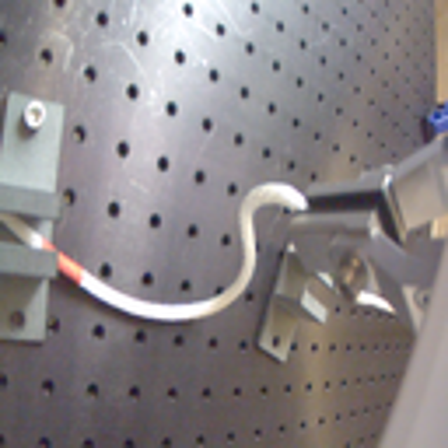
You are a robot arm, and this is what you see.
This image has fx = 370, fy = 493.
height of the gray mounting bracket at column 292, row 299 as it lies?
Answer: ~1.2 in.
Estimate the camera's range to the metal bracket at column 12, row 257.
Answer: ~5.2 in.
